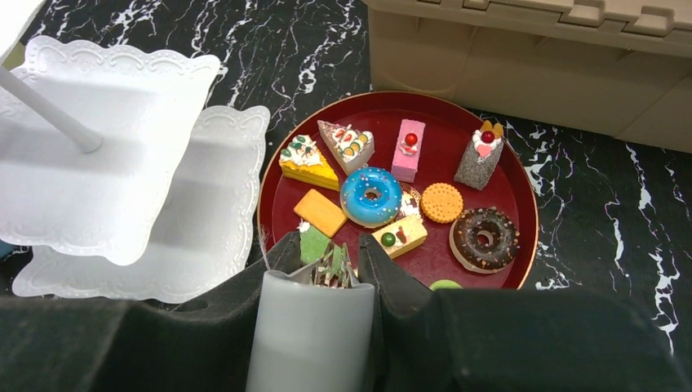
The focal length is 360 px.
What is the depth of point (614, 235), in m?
0.388
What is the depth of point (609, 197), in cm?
40.6
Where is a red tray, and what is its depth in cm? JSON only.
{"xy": [373, 110], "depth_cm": 45.9}
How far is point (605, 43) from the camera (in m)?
0.295
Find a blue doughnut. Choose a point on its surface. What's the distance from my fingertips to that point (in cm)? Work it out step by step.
Where the fingertips would meet: pixel (327, 241), depth ≈ 14.9 cm
Blue doughnut: pixel (370, 181), depth ≈ 39.0 cm
Forward = object depth - fingertip depth = 39.0 - 14.9 = 24.1 cm
Right of the fingertips ≈ 3.4 cm
Down from the fingertips ≈ -3.7 cm
Straight-line distance = √(forward² + right² + down²) = √(24.1² + 3.4² + (-3.7)²) = 24.6 cm
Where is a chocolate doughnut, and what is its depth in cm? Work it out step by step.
Location: (484, 234)
Edges: (460, 216), (508, 264)
Size in pixels = √((508 - 460)² + (264 - 216)²) = 68 px
Actual size ≈ 6.6 cm
Depth = focal length · actual size / size in pixels = 360 · 6.6 / 68 = 34.9 cm
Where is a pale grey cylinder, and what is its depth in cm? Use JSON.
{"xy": [311, 343], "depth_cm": 7.1}
